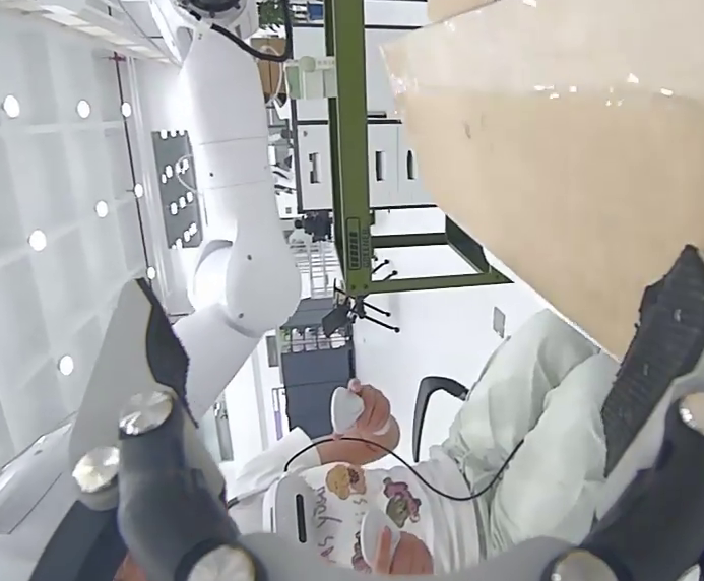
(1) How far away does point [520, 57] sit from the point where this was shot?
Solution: About 15.1 centimetres from the camera.
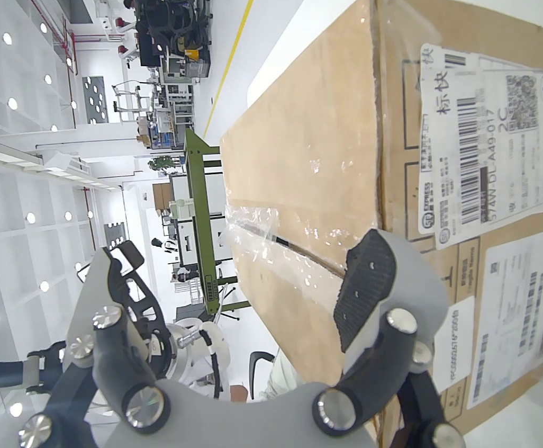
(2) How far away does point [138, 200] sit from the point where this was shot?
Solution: About 614.9 centimetres from the camera.
